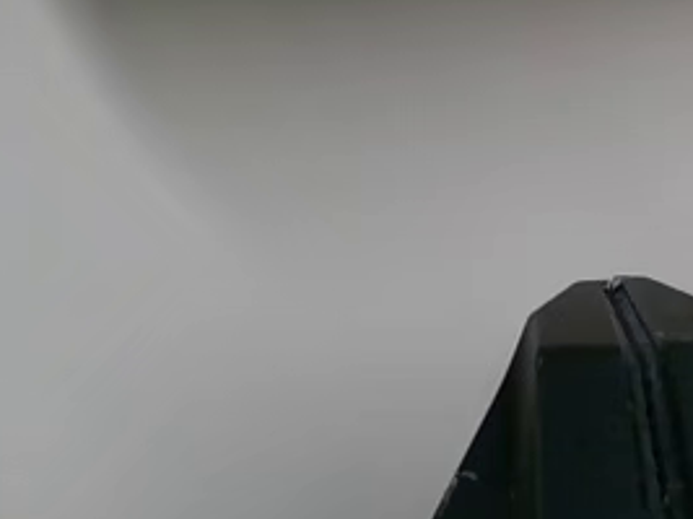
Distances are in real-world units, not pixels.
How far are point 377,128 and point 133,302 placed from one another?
0.115 feet

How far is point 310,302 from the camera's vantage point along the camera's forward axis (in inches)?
4.27

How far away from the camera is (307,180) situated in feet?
0.381

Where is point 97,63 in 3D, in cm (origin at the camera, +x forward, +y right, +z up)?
(11.9, -2.7, 2.2)

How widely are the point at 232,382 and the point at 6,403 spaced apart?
0.020 m

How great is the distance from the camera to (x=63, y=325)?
0.104 m

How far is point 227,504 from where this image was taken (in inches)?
3.81

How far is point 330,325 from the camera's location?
0.352 ft

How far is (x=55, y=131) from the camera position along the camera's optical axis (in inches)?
4.48

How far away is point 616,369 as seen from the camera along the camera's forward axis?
0.071 m

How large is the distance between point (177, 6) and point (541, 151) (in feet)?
0.154

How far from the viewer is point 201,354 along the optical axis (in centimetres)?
10.4

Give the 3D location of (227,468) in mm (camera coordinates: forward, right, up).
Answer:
(98, -11, -19)

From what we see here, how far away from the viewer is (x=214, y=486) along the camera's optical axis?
97 mm

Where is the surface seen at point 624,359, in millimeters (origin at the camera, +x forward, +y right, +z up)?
(72, 20, -7)
